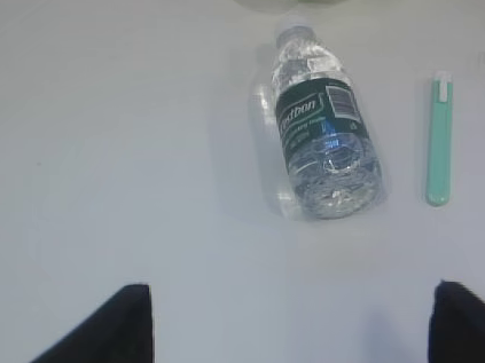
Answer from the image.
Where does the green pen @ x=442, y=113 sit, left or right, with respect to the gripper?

right

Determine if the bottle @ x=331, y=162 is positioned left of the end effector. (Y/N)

N

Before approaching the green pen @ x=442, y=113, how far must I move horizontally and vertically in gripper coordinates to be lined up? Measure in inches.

right 4.8 in / down 1.6 in

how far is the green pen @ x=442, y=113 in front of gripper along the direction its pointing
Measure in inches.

12.9 in

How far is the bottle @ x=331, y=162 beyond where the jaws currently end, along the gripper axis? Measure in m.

0.238 m

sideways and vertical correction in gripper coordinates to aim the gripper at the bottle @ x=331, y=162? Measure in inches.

right 1.2 in / down 1.9 in

